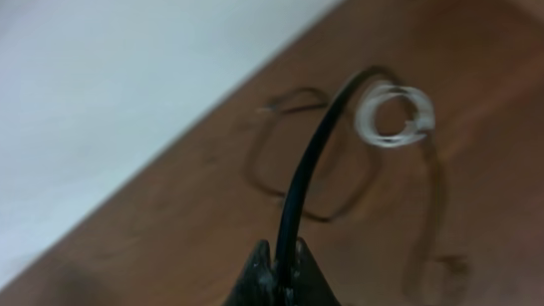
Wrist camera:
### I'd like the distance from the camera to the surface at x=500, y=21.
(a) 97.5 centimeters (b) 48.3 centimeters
b

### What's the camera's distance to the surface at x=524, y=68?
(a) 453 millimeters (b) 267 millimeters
a

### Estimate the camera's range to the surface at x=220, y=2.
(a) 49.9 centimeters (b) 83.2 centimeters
a

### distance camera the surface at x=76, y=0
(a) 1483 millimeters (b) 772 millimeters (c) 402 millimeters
c

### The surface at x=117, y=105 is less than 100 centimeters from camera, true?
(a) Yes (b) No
a

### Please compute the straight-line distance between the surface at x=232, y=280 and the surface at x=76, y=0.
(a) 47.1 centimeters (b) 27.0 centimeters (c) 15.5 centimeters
a

